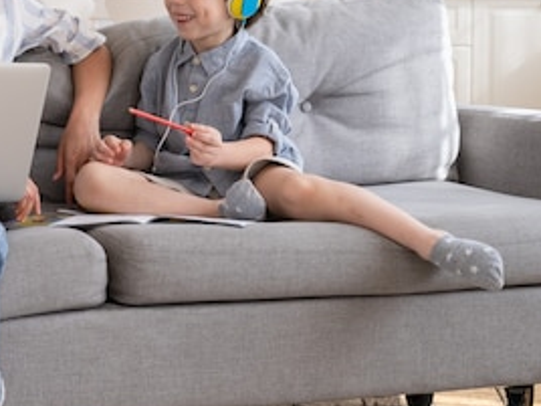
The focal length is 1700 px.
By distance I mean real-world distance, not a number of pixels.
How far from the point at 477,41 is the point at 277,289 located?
3.57m

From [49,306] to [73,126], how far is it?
0.62 meters

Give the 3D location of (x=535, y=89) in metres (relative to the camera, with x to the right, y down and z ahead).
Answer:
(0.97, -0.41, 6.28)

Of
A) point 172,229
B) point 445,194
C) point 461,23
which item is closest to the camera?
point 172,229

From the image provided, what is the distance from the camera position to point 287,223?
2.89m

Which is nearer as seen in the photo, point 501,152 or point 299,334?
point 299,334

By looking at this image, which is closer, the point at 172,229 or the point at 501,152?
the point at 172,229

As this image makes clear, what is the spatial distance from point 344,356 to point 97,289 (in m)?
0.46

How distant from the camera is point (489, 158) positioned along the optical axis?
3582 millimetres

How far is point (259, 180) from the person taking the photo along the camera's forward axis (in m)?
3.06

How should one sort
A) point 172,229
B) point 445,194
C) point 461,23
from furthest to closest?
point 461,23, point 445,194, point 172,229

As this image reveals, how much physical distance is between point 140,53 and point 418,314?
83cm

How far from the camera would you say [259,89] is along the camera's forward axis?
10.5 ft

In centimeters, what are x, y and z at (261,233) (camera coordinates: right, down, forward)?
(-2, 5, 283)

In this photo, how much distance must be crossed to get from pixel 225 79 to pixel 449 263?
65 centimetres

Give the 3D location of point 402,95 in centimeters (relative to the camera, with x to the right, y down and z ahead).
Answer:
(27, -22, 356)

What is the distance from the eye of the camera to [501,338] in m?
3.00

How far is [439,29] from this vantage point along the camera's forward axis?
144 inches

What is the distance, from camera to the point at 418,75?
141 inches

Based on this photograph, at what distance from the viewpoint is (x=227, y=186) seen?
3.15 m

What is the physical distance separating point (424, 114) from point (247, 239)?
35.0 inches

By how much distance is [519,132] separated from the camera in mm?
3477
